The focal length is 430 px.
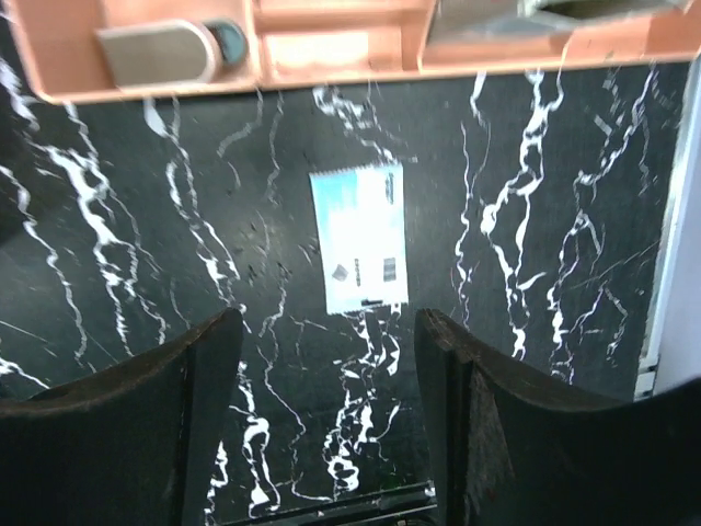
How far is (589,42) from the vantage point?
25.9cm

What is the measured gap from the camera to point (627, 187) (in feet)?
1.017

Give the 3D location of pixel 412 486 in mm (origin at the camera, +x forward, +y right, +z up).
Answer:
(393, 56, -201)

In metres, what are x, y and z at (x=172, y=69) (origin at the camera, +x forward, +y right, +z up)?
(0.203, -0.085, 0.094)

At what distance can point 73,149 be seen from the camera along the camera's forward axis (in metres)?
0.249

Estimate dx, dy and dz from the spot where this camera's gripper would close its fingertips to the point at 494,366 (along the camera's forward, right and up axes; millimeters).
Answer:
(-59, 38, -4)

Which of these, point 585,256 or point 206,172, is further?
point 585,256

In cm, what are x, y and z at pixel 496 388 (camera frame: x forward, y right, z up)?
(7.7, 2.6, -2.2)

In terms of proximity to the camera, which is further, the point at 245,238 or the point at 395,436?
the point at 395,436

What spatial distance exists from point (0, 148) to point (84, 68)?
0.098m

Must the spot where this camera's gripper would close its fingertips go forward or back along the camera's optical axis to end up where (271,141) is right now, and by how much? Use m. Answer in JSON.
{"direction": "forward", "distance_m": 0.114}

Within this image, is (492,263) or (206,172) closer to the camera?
(206,172)

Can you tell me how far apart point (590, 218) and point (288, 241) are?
0.221m

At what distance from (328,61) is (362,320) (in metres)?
0.175

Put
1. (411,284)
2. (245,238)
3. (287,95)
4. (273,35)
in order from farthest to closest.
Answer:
(411,284) > (245,238) > (287,95) > (273,35)

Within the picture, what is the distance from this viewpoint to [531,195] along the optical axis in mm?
302

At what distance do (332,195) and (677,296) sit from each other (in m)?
0.308

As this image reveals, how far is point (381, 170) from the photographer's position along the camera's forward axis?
27.8 cm

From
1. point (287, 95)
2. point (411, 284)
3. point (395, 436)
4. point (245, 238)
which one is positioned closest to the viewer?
point (287, 95)

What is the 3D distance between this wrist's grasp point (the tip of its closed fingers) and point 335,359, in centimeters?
18.8

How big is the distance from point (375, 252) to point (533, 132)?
0.132 metres

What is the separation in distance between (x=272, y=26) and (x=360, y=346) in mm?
219

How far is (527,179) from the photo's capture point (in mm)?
297

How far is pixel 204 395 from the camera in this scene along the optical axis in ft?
0.346

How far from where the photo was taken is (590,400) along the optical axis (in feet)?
0.215

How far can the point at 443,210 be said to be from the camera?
0.973 feet

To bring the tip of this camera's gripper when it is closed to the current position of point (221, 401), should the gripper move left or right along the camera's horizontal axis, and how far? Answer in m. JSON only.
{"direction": "left", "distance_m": 0.029}
